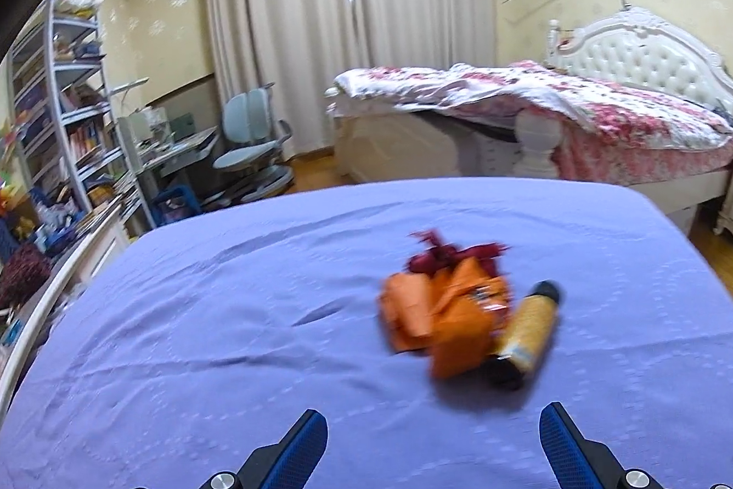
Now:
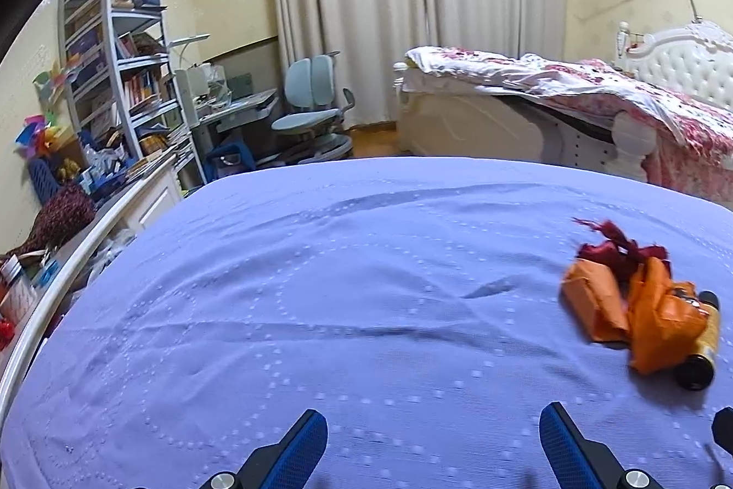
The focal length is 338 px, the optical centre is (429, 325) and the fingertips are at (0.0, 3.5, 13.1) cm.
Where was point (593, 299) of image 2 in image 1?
[393, 311]
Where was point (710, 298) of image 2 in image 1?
[546, 288]
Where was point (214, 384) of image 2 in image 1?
[123, 413]
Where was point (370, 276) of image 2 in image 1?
[229, 316]
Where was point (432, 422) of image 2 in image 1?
[248, 431]
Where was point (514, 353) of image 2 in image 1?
[321, 369]
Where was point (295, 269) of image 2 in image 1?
[183, 315]
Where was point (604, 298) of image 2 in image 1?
[407, 307]
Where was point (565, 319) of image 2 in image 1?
[377, 333]
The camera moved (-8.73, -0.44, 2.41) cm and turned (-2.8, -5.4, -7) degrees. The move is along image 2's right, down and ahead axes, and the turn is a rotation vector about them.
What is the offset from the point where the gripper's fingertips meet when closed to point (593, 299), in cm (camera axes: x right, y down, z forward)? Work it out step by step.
Same point in image 1: (393, 311)
Lens distortion: too large to triangulate
Depth: about 16.3 cm
Right of the camera: about 8.7 cm
Down from the camera: about -1.3 cm
Offset = (right, down, depth) - fingertips = (8.7, -1.3, 16.3) - (0.0, 3.5, 13.1) = (8.7, -4.8, 3.2) cm
Is that point where the fingertips would close? no
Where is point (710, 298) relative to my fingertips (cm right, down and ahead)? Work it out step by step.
Same point in image 1: (546, 288)
Lens distortion: too large to triangulate
Depth: about 15.5 cm
Right of the camera: about 17.5 cm
Down from the camera: about -1.7 cm
Offset = (right, down, depth) - fingertips = (17.5, -1.7, 15.5) - (0.0, 3.5, 13.1) = (17.5, -5.2, 2.4) cm
Is that point where the fingertips would close? no
